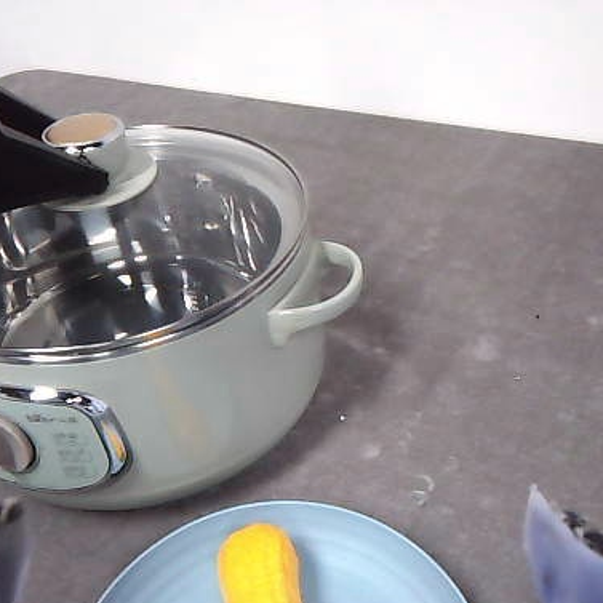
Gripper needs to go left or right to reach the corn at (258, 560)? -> left
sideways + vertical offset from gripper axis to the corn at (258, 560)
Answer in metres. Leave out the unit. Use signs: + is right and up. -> (-0.012, -0.139)
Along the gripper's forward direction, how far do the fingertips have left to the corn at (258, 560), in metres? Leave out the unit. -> 0.185
